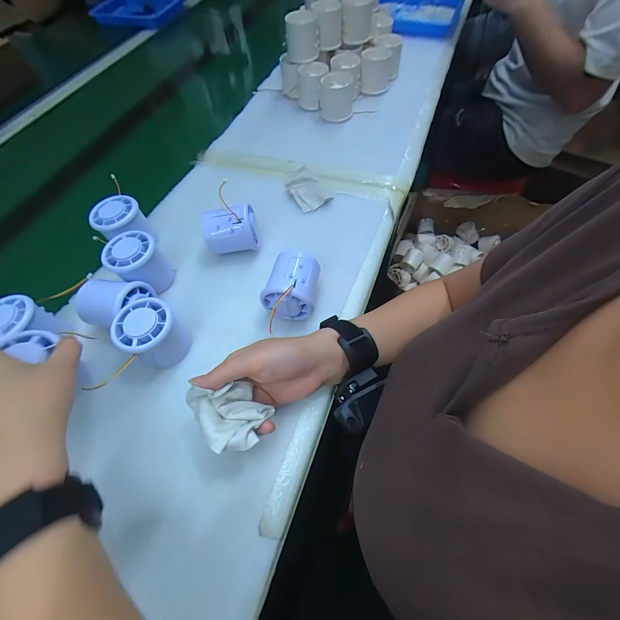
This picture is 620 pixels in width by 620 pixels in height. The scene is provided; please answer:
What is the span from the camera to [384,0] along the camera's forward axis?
0.731 m

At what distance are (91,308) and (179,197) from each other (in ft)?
0.695

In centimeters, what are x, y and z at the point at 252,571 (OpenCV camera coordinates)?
(-4.5, 20.3, 23.0)

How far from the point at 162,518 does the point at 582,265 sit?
0.344m

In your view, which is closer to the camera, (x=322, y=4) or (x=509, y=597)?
(x=509, y=597)

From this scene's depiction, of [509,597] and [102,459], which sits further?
[102,459]

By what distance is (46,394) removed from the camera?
19.8 cm

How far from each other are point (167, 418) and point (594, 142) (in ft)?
5.526

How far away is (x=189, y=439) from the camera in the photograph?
0.917 ft

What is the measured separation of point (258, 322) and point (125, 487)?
7.48 inches

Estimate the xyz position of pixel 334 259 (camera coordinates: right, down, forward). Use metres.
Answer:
(0.031, -0.063, 0.370)

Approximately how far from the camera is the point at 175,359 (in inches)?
12.36

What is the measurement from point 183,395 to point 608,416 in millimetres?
308

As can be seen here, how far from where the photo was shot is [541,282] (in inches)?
6.77

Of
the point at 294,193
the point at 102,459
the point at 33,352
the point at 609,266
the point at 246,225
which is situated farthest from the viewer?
the point at 294,193

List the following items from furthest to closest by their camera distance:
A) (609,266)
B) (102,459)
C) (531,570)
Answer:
(102,459) > (609,266) > (531,570)

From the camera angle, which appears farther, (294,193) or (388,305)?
(294,193)

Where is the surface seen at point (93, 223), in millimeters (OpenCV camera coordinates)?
(-252, -101, 346)

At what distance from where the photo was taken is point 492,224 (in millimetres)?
938

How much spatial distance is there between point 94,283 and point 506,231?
1070 millimetres

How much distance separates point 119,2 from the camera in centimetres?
85.3

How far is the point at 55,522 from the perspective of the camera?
154 millimetres

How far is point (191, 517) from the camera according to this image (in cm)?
24.8
